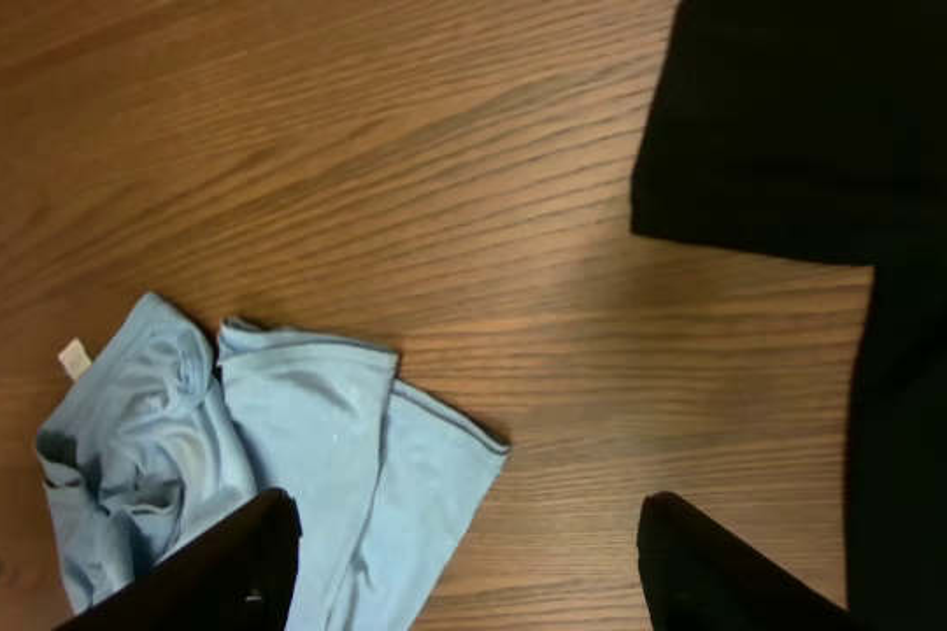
The black garment at column 835, row 151, left or right of the fingertips, and how much?
1) 16.2 cm right 2) 16.2 cm left
1
By how much should the gripper move forward to bring its tips level with the black garment at column 835, row 151?
1) 27.8 cm 2) 18.6 cm
2
